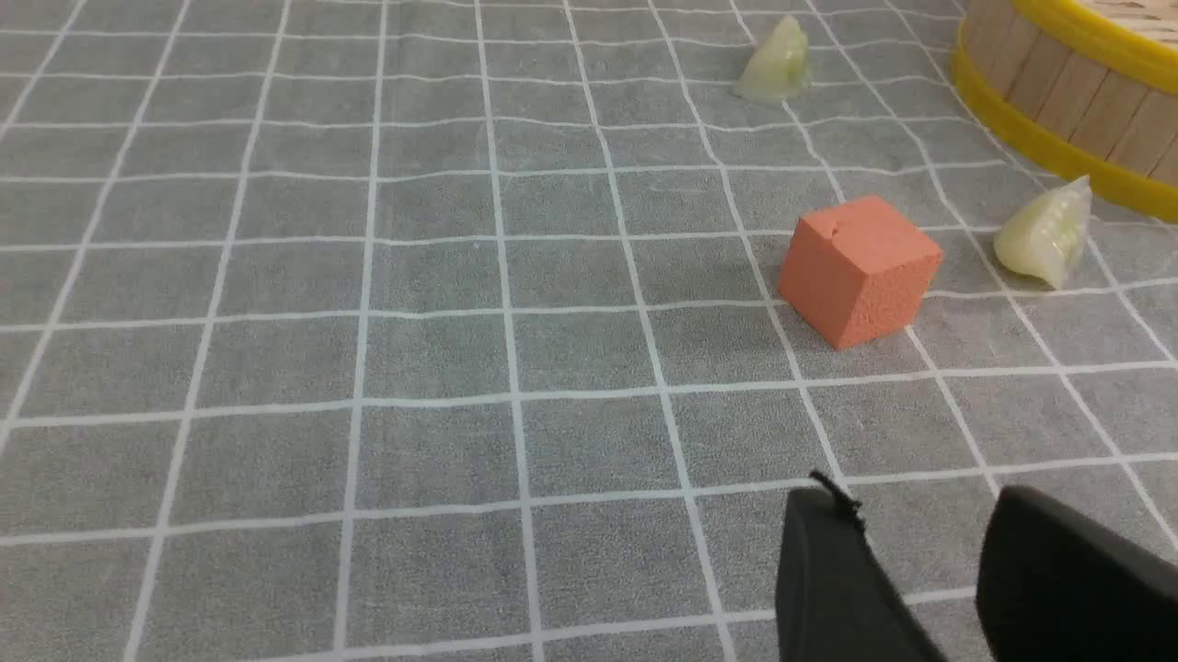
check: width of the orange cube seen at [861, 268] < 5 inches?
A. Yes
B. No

A

